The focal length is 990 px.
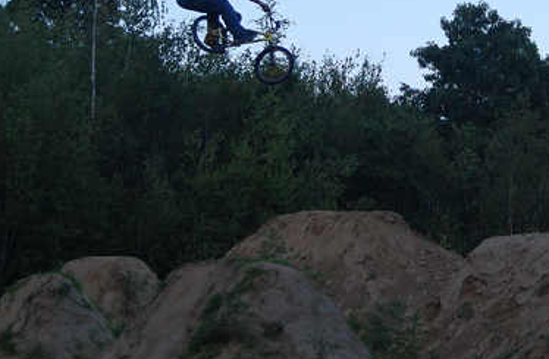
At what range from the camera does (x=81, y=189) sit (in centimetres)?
3219

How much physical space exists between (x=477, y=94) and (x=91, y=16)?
853 inches

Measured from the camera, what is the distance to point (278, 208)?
3770cm

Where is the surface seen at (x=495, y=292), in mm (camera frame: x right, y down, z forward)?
(3328, 1700, 15063)

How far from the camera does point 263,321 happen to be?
8444 mm

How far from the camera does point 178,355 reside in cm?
862

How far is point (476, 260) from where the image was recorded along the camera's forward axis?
1639 centimetres

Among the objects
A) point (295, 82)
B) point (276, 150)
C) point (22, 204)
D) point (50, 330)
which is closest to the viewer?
point (50, 330)

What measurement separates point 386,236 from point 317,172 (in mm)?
16066

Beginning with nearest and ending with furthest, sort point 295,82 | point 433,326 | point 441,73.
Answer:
point 433,326
point 295,82
point 441,73

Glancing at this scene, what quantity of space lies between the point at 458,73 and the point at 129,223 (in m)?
26.8

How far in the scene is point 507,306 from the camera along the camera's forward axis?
47.7 ft

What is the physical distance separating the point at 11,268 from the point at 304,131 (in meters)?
16.2

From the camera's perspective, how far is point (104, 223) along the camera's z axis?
32.9 meters

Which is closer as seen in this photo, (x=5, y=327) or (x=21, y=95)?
(x=5, y=327)

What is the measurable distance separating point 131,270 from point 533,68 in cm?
3629

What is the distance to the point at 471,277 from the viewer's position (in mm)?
16078

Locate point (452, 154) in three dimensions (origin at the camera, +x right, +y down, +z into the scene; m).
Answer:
(8.53, -1.20, 47.47)

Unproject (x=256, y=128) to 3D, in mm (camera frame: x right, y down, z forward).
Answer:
(-734, -2053, 39349)

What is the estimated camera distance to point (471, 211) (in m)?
43.4

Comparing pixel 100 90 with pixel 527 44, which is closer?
pixel 100 90

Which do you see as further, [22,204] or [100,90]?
[100,90]

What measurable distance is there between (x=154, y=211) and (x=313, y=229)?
34.9ft
